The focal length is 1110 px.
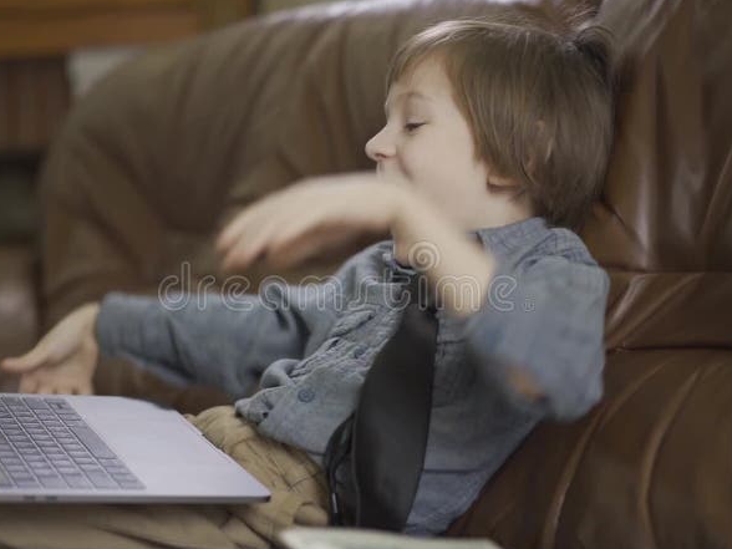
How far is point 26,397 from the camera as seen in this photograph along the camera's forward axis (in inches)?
48.3

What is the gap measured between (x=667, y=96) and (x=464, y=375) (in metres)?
0.39

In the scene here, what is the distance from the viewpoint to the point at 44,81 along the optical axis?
135 inches

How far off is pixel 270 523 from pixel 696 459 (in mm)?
394

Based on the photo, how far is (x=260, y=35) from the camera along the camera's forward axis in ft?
6.74

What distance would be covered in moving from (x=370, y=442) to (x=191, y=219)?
3.45 feet

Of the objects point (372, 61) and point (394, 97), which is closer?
point (394, 97)

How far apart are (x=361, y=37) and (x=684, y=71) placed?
72 centimetres

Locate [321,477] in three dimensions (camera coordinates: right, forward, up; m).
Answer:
(-0.04, 1.11, -0.20)

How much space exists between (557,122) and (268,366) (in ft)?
1.50

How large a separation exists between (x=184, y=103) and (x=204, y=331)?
783mm

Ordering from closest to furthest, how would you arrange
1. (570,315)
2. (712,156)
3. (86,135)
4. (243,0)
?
(570,315) < (712,156) < (86,135) < (243,0)

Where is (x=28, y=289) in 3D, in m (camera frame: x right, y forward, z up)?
(-0.62, 2.01, -0.03)

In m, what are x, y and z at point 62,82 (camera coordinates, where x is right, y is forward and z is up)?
(-0.93, 3.41, 0.59)

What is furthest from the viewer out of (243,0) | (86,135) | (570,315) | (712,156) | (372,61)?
(243,0)

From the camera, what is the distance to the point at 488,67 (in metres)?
1.17

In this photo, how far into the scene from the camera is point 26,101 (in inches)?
136

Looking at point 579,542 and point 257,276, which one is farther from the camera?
point 257,276

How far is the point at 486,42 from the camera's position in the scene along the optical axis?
3.90 feet

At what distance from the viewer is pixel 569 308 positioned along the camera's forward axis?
952mm

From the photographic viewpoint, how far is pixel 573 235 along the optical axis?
1119mm

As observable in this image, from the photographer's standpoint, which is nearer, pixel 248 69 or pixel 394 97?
pixel 394 97

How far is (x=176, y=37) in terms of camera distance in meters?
3.11
